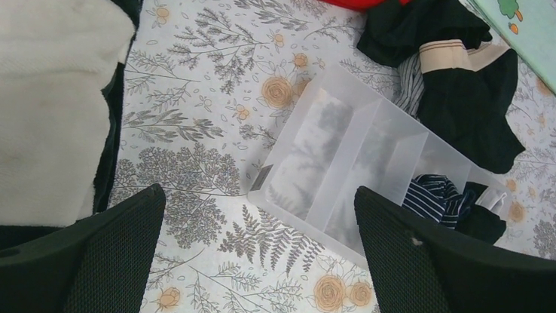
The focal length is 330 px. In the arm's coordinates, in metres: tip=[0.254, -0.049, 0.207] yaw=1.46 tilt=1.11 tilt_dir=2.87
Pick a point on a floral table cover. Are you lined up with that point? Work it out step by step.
Floral table cover: pixel (201, 116)
Where the gripper would land if lowered vertically: (202, 207)
Offset right in the picture ≈ -0.006 m
Offset up in the picture ≈ 0.097 m
Picture right, in the arm's axes = (cos(yaw), sin(yaw)) = (cos(1.46), sin(1.46)) = (0.111, 0.994)
Picture up, in the arm's axes = (-sin(yaw), cos(yaw)) = (-0.994, 0.111)
Move = offset right × picture right + offset up × picture up = -0.006 × (0.111, 0.994) + 0.097 × (-0.994, 0.111) = (-0.097, 0.005) m
Target = tip + move = (0.254, -0.049) + (-0.097, 0.005) = (0.157, -0.044) m
Length of the move = √((-0.097)² + 0.005²) = 0.097 m
Lined up (within 0.02 m)? 0.097 ≥ 0.02, so no
